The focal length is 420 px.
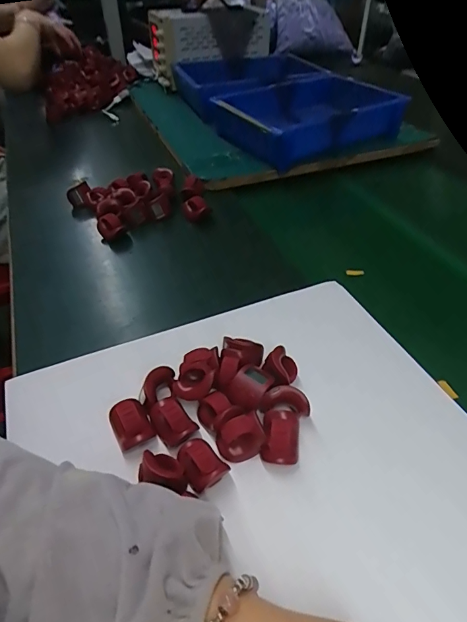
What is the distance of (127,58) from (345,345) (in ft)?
3.15

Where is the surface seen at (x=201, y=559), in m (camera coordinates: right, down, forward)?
(-0.018, 0.136, 0.230)

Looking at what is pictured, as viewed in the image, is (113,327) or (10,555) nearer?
(10,555)

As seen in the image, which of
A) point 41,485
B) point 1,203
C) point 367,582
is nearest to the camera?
point 41,485

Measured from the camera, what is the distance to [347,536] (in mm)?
552

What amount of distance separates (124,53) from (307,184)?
2.321ft

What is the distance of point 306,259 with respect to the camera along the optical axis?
64.9cm

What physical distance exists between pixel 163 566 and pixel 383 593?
1.450 feet

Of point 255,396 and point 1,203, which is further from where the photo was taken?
point 1,203

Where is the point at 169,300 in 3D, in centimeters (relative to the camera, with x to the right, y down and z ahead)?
(-7.4, -1.2, 49.1)

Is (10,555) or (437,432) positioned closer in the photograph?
(10,555)

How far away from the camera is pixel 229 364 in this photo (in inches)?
14.58

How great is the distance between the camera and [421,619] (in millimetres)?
508

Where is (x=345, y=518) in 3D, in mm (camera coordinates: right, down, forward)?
(148, 276, 557)

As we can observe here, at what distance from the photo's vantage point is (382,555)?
0.54 metres

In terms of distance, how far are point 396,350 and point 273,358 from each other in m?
0.24

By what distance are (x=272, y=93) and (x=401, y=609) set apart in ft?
2.65

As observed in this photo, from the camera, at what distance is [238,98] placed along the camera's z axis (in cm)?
73.2

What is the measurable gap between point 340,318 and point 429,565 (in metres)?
0.33

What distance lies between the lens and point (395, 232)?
2.376 feet

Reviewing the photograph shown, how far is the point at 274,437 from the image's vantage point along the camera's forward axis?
32.3 centimetres

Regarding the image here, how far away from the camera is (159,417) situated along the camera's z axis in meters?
0.35

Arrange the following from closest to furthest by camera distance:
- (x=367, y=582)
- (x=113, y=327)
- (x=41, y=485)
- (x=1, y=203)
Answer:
(x=41, y=485) → (x=113, y=327) → (x=367, y=582) → (x=1, y=203)
